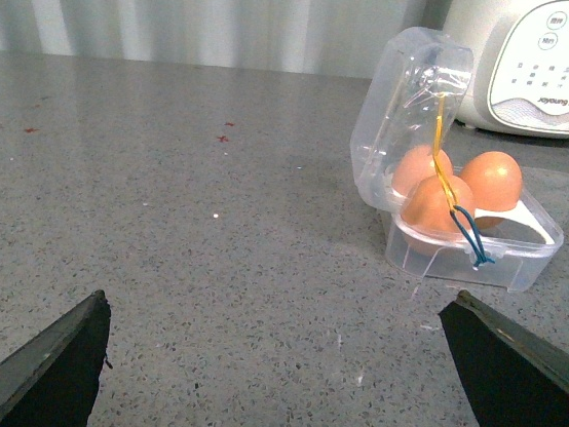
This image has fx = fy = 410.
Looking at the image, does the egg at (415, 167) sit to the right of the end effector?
yes
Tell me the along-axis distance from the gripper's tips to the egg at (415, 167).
6.8 inches more.
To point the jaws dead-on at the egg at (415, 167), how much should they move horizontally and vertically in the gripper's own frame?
You'd move 4.2 inches to the right and 1.4 inches down.
